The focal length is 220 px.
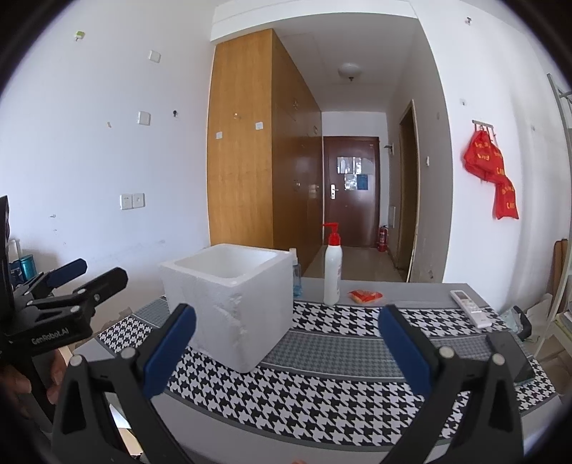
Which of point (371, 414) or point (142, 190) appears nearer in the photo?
point (371, 414)

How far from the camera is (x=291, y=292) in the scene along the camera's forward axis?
416 mm

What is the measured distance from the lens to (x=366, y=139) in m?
3.45

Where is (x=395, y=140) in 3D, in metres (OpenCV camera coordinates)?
(1.637, -1.551, 2.735)

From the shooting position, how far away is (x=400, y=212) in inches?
102.60

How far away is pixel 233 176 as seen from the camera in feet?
5.38

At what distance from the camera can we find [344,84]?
7.832ft

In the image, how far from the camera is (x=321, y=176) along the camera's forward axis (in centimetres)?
364.0

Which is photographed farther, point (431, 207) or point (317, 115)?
point (317, 115)

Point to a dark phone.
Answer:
(514, 357)

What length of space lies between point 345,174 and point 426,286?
3.48 metres

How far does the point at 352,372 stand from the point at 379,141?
4008 millimetres

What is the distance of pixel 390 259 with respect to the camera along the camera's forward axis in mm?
3190

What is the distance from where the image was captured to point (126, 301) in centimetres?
102.1

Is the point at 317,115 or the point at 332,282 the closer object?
the point at 332,282

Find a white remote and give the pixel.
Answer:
(471, 307)

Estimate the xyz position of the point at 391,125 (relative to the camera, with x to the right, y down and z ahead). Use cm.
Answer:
(170.3, -191.2, 289.8)

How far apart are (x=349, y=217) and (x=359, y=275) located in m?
1.54

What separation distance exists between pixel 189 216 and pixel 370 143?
333.6cm
